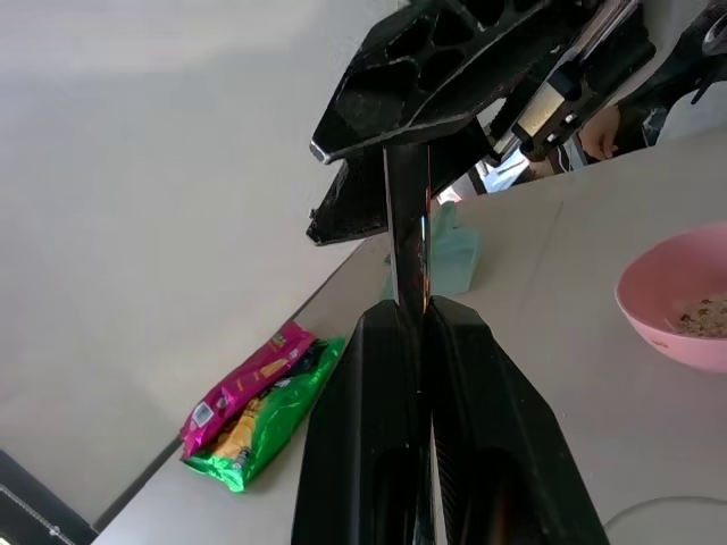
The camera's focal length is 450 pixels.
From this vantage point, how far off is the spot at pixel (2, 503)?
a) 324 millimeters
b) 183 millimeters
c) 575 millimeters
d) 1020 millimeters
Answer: c) 575 millimeters
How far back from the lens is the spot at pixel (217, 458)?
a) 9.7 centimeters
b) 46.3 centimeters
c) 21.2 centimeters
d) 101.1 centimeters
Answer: b) 46.3 centimeters
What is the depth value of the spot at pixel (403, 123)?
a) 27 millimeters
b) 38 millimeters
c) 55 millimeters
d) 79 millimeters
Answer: d) 79 millimeters
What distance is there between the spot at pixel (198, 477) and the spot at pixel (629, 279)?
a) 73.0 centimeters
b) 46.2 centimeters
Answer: b) 46.2 centimeters
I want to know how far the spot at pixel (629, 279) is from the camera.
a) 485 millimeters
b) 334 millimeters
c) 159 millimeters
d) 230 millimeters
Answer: b) 334 millimeters
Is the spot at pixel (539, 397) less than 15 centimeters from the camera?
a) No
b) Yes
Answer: b) Yes
